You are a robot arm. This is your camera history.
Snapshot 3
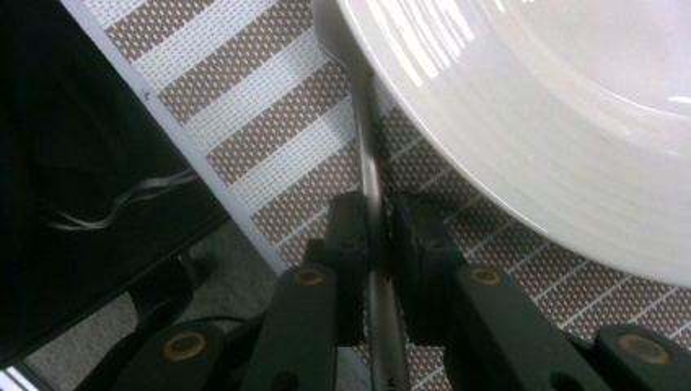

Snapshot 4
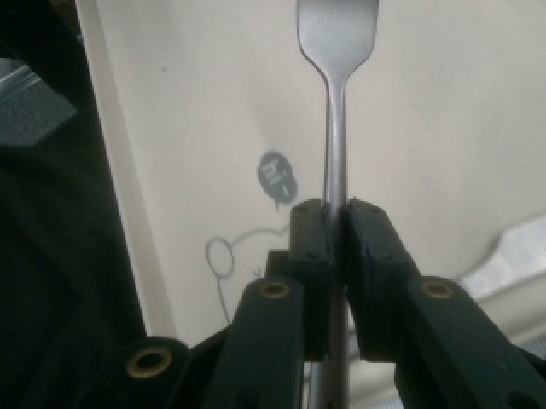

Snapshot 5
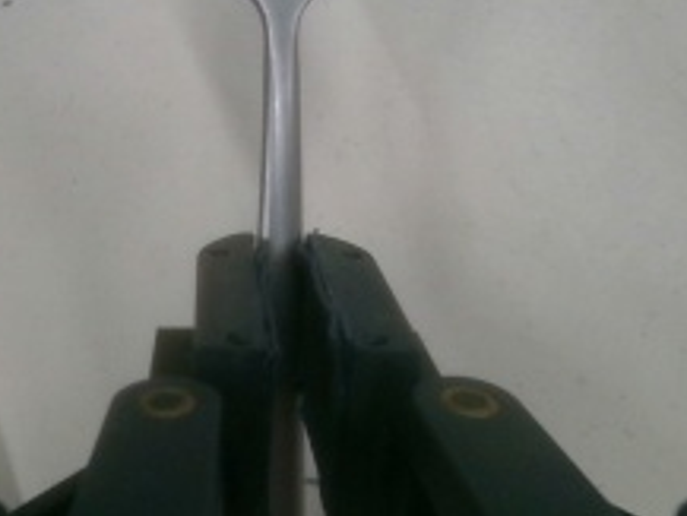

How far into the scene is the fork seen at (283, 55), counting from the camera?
The fork seen at (283, 55) has a depth from the camera of 10 centimetres.

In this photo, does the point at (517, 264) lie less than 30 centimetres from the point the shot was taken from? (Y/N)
Y

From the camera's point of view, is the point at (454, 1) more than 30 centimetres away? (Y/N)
N

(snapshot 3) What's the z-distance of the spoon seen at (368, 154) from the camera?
The distance between the camera and the spoon seen at (368, 154) comes out to 11 centimetres.

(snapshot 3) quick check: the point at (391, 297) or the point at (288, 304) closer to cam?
Between the point at (391, 297) and the point at (288, 304), the one that comes first in depth is the point at (288, 304).

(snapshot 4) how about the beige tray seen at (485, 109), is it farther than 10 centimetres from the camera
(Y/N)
Y

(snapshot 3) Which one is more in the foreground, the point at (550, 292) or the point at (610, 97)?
Of the point at (550, 292) and the point at (610, 97), the one in front from the camera's view is the point at (610, 97).

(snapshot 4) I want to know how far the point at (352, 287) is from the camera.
The point at (352, 287) appears at a camera distance of 9 centimetres.

